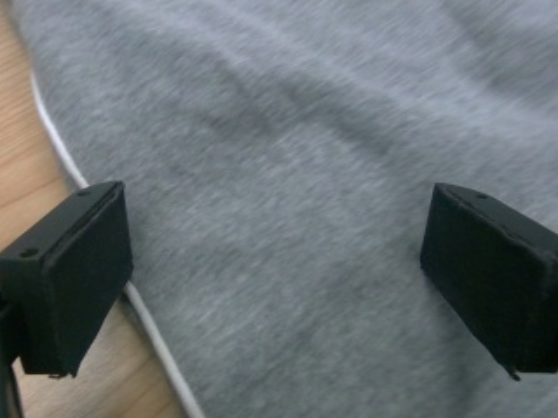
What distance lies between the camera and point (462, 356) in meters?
0.093

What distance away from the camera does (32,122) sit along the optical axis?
119mm

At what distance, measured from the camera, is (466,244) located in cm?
8.4

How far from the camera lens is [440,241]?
0.303ft

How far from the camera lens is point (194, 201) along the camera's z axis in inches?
3.96

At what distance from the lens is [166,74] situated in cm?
11.1

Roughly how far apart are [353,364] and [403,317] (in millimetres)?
17

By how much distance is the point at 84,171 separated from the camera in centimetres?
10.2

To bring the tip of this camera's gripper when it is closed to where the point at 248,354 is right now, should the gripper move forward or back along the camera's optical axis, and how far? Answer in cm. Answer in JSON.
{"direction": "back", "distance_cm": 2.4}

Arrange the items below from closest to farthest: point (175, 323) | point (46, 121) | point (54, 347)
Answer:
point (54, 347)
point (175, 323)
point (46, 121)

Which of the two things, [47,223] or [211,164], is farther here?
[211,164]

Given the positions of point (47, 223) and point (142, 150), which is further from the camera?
point (142, 150)

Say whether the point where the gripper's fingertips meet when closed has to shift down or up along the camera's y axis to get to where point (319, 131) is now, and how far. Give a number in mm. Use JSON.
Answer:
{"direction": "up", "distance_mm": 25}

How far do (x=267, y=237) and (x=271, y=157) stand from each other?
0.024 m

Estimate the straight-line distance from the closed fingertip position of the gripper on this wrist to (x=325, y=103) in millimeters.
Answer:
35

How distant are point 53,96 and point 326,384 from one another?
0.362 ft

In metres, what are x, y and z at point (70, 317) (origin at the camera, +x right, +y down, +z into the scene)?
(-0.037, 0.019, 0.065)

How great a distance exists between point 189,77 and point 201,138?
20 mm

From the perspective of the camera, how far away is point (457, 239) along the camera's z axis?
0.284 feet

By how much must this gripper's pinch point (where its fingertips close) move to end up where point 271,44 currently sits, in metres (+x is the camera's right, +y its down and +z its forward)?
(-0.005, -0.055, 0.009)

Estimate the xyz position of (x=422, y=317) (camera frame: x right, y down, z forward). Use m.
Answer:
(0.035, 0.027, 0.095)

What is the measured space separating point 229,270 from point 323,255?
0.97 inches

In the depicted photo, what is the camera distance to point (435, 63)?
13.1cm

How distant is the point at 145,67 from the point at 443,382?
117 millimetres

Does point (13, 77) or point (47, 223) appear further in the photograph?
point (13, 77)

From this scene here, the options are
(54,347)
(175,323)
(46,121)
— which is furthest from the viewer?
(46,121)

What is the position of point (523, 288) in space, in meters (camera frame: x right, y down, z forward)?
(0.043, 0.014, 0.069)
